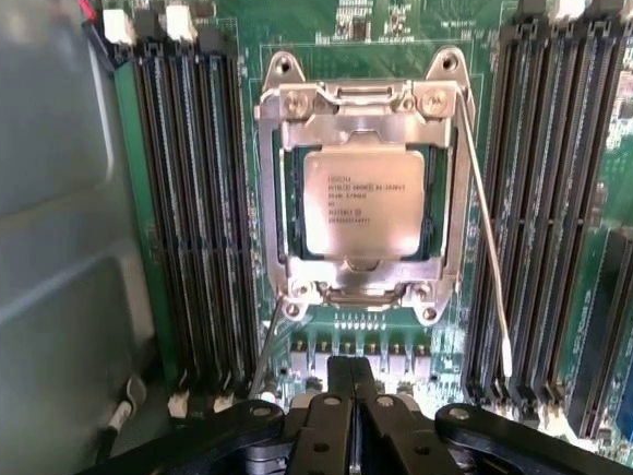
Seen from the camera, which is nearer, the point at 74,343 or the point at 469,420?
the point at 469,420

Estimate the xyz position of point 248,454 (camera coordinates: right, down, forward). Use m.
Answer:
(-0.015, 0.049, 0.095)

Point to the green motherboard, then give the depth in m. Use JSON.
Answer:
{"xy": [348, 18], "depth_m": 0.145}

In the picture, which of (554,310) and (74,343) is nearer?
(74,343)

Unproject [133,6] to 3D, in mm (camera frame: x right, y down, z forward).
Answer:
(-64, -81, 150)

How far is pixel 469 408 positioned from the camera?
0.10 m

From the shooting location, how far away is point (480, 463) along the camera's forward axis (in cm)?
9.5

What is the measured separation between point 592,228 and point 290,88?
12.2 cm

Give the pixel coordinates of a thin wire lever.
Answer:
[491, 258]

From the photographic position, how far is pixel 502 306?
167 millimetres

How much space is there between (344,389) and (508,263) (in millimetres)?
84

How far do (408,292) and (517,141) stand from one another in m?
0.07

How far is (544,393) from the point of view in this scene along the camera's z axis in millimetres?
176

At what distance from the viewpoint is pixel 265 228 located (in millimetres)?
169

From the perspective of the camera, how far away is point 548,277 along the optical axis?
163 millimetres

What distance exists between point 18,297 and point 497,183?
15.7 centimetres

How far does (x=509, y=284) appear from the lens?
6.50 inches

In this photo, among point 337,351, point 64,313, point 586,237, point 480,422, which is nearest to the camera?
point 480,422

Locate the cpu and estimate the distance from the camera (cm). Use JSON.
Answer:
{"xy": [360, 202], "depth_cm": 15.6}

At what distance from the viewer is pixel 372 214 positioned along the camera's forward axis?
0.517 ft
